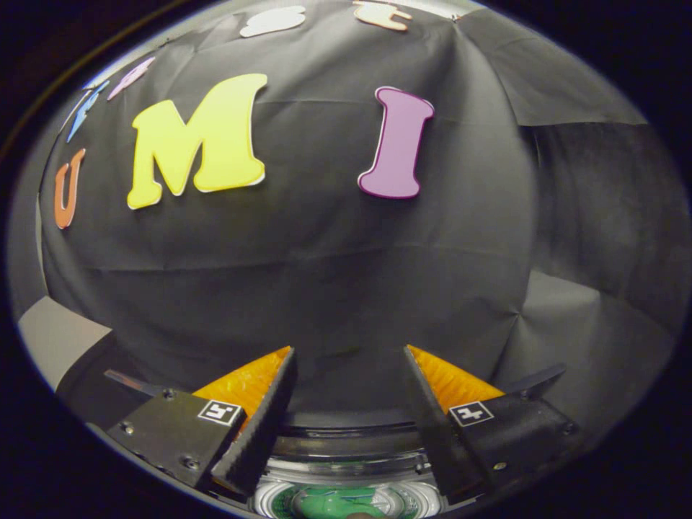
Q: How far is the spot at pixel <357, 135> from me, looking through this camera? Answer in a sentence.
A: In camera coordinates, the spot at pixel <357, 135> has a depth of 400 millimeters.
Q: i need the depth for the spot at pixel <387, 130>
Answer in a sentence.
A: Looking through the camera, the spot at pixel <387, 130> is about 400 millimeters away.
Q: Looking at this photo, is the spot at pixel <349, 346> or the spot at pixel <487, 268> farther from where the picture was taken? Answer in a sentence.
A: Of the spot at pixel <349, 346> and the spot at pixel <487, 268>, the one with the larger depth is the spot at pixel <349, 346>.
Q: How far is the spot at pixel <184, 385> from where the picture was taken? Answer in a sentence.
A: The distance from the camera to the spot at pixel <184, 385> comes out to 575 millimeters.
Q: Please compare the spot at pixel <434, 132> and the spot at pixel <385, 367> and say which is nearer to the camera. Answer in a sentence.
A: Comparing the spot at pixel <434, 132> with the spot at pixel <385, 367>, the nearer to the camera is the spot at pixel <434, 132>.
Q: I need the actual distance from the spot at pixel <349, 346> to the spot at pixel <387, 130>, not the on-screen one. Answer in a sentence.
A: The spot at pixel <349, 346> and the spot at pixel <387, 130> sit about 618 millimeters from each other.
